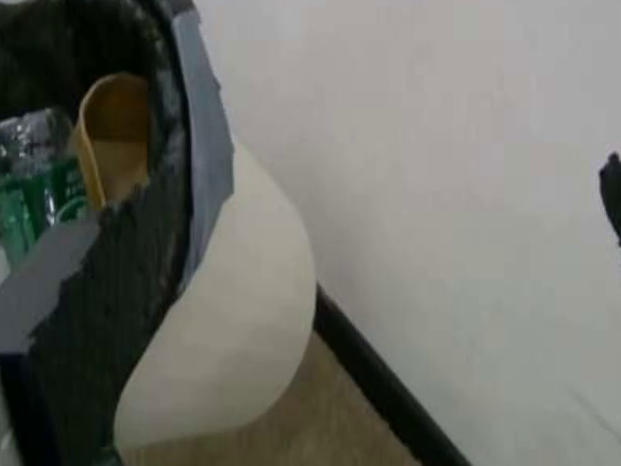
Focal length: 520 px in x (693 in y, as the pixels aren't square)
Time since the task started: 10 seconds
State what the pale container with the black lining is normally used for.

Holding trash

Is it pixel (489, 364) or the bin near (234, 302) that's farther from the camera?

pixel (489, 364)

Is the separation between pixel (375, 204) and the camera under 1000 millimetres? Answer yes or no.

yes

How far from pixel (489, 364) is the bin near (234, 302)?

301 millimetres

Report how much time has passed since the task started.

10 seconds have passed since the task started.

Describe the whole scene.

A pale container with a black lining stands on a brownish floor beside a white wall, with a tan curved object and some clear and green plastic inside it. A dark strip runs along the base of the wall, and part of something black shows at the right edge.

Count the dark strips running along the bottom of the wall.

Just one

